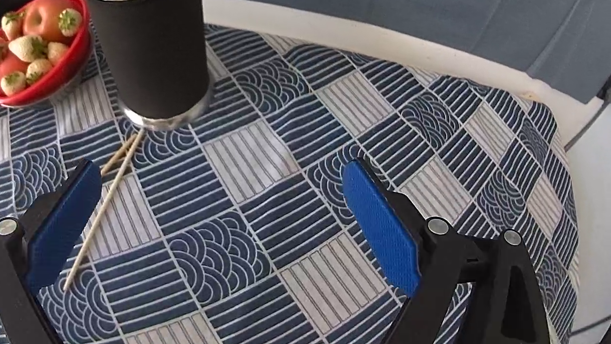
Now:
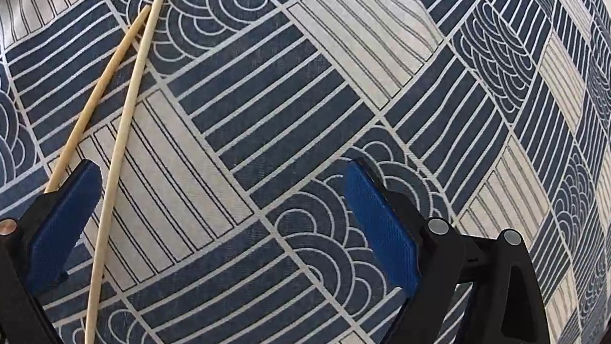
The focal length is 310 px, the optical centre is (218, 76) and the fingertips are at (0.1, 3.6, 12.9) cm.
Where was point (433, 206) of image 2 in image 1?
[257, 257]
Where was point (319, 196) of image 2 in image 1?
[193, 236]
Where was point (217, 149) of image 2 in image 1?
[151, 206]
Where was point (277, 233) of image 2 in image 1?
[169, 248]
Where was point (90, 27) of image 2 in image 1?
[106, 138]
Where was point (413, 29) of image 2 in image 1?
[275, 164]
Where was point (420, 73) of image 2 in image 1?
[270, 187]
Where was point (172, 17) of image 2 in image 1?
[146, 142]
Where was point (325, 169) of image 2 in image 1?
[199, 225]
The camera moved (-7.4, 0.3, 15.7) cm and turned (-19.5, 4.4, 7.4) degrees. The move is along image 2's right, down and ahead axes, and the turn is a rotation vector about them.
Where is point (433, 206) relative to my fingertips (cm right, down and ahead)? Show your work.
In image 1: (257, 257)
Lens distortion: too large to triangulate
Depth ≈ 11.4 cm
Right of the camera ≈ 10.5 cm
Down from the camera ≈ 6.3 cm
Offset = (right, down, depth) − fingertips = (10.5, 6.3, 11.4) − (0.1, 3.6, 12.9) = (10.4, 2.7, -1.5) cm
Between the fingers? no
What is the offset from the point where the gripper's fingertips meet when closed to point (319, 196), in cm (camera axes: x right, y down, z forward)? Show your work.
In image 1: (193, 236)
Lens distortion: too large to triangulate
Depth ≈ 12.2 cm
Right of the camera ≈ 4.4 cm
Down from the camera ≈ 5.2 cm
Offset = (right, down, depth) − fingertips = (4.4, 5.2, 12.2) − (0.1, 3.6, 12.9) = (4.3, 1.6, -0.7) cm
Between the fingers? maybe
